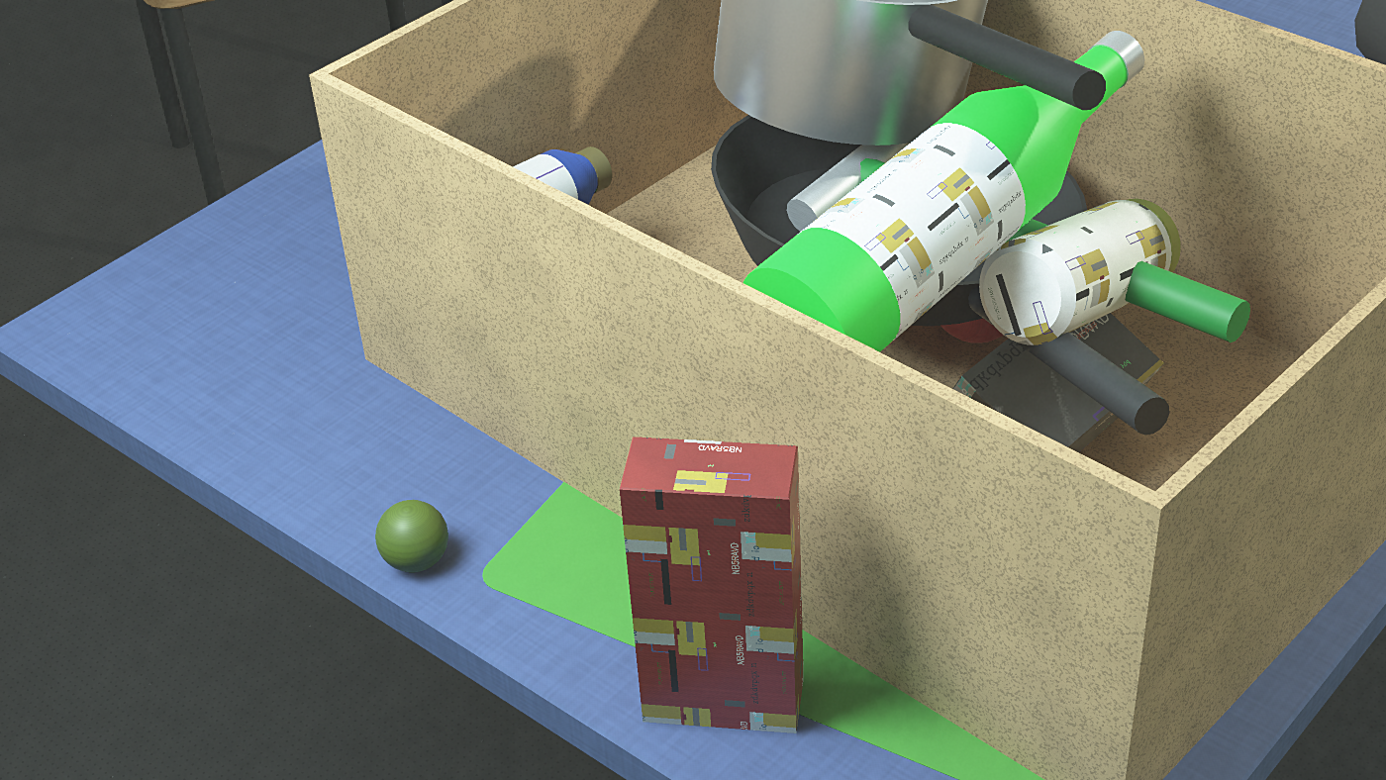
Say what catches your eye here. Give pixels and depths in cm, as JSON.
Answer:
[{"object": "ball", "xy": [412, 536], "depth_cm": 116.0}, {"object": "jar", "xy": [1074, 269], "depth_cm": 109.9}]

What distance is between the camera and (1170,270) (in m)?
1.203

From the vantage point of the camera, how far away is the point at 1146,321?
1.333m

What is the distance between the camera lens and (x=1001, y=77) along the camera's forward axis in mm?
1358

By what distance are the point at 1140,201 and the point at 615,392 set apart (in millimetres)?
339

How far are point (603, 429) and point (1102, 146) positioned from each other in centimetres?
40.1

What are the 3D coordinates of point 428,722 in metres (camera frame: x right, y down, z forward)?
(-0.295, 0.370, 2.231)

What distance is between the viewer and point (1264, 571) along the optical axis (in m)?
1.024

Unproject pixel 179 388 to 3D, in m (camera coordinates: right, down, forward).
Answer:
(-0.342, -0.001, 1.335)

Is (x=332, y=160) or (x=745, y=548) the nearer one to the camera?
(x=745, y=548)

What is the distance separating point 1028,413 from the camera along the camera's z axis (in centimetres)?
115.7

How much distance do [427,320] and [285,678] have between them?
1.137 meters

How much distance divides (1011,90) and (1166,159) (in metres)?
0.215

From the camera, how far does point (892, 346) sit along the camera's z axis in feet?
4.350

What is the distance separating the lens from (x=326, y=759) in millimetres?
2196

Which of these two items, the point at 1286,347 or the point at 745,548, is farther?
the point at 1286,347

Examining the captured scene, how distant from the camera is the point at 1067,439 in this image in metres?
1.154
